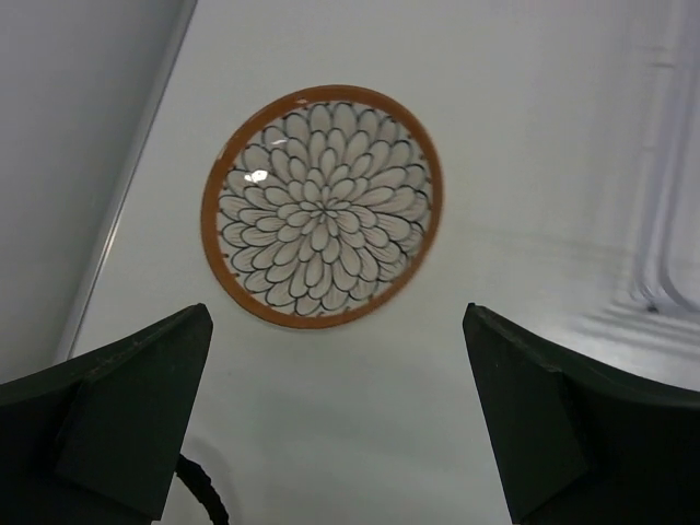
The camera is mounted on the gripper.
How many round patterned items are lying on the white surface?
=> One
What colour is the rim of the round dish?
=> Brown
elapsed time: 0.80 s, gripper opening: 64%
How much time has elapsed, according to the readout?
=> 0.80 s
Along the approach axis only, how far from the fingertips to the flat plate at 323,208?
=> Approximately 0.19 m.
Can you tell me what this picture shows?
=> A round dish with a petal-like pattern sits on a white surface, with two dark gripper fingers in the foreground and a clear, see-through object at the right.
